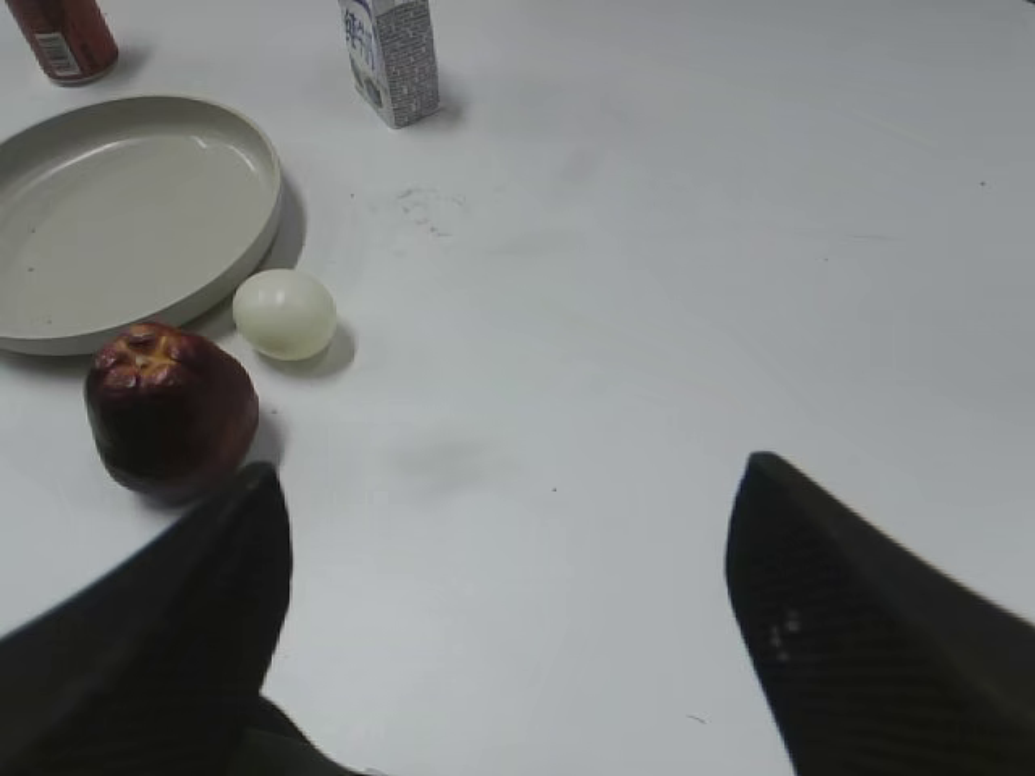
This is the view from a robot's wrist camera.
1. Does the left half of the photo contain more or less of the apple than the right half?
More
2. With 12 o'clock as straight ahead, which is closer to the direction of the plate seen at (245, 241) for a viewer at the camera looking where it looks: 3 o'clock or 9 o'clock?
9 o'clock
